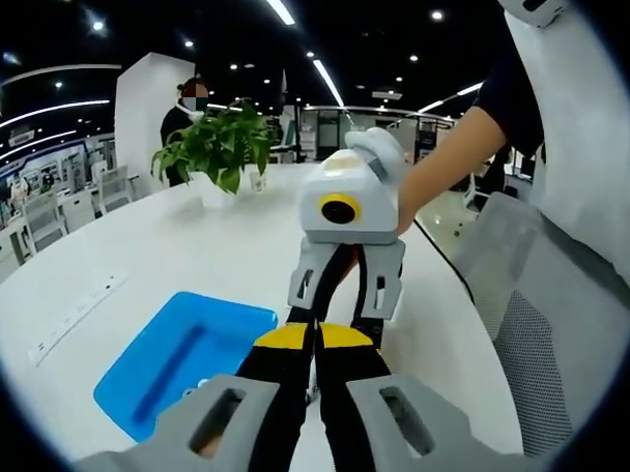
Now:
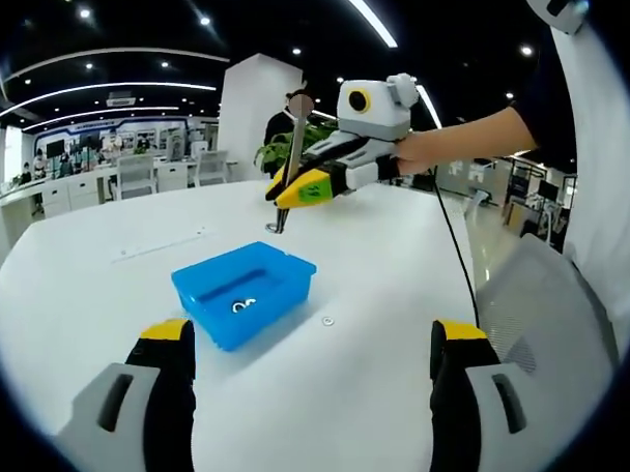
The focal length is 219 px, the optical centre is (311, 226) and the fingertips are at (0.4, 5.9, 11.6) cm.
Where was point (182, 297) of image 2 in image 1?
[118, 423]
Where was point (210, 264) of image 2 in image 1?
[133, 353]
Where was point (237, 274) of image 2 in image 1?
[169, 347]
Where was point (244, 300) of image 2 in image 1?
[194, 385]
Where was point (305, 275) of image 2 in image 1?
[259, 324]
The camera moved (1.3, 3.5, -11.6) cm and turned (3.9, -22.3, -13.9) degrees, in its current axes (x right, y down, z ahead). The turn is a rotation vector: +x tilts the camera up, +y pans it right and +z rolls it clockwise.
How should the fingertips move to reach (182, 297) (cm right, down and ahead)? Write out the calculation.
In image 1: (118, 423)
Lens distortion: too large to triangulate
Depth: about 21.8 cm
Right of the camera: about -15.2 cm
Down from the camera: about 8.5 cm
Offset = (right, down, depth) - fingertips = (-15.2, 8.5, 21.8) - (0.4, 5.9, 11.6) = (-15.6, 2.6, 10.2) cm
Would closing now pinch that exact spot? no
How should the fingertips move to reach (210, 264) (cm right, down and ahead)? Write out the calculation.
In image 1: (133, 353)
Lens distortion: too large to triangulate
Depth: about 28.5 cm
Right of the camera: about -14.2 cm
Down from the camera: about 5.4 cm
Offset = (right, down, depth) - fingertips = (-14.2, 5.4, 28.5) - (0.4, 5.9, 11.6) = (-14.6, -0.5, 16.9) cm
Would closing now pinch that exact spot? no
